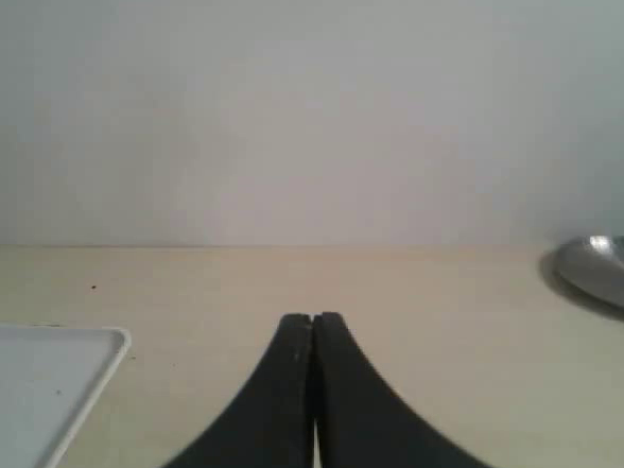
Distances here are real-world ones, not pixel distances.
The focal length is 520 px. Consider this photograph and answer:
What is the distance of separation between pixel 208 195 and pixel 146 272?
0.121 metres

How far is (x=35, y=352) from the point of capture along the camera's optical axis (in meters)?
0.501

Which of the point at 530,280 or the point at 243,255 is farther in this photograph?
the point at 243,255

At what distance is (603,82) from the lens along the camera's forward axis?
0.590 metres

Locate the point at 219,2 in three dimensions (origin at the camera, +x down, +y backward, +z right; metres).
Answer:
(-0.247, -0.547, -0.099)

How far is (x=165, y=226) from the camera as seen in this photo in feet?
2.284

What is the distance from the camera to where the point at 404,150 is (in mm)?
635

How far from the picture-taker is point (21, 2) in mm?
551

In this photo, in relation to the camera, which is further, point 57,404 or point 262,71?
point 262,71

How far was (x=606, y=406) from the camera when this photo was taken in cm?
44.2

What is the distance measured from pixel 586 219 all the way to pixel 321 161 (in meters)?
0.351

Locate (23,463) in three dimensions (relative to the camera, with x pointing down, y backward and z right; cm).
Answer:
(16.5, -38.5, -20.7)

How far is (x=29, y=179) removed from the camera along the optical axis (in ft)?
2.171

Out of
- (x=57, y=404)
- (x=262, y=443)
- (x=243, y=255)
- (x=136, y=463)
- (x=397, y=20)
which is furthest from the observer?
(x=243, y=255)

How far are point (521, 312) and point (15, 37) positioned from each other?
0.628 metres

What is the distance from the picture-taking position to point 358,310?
22.45 inches

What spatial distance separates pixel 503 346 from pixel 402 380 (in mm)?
116

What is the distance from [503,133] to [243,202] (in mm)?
330

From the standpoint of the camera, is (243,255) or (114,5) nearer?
(114,5)

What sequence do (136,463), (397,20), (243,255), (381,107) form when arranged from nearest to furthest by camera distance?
(136,463), (397,20), (381,107), (243,255)

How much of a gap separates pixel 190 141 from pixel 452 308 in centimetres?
36.1

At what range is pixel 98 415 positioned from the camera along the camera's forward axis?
430 mm

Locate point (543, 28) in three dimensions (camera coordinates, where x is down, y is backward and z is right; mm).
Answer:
(-221, -559, 248)
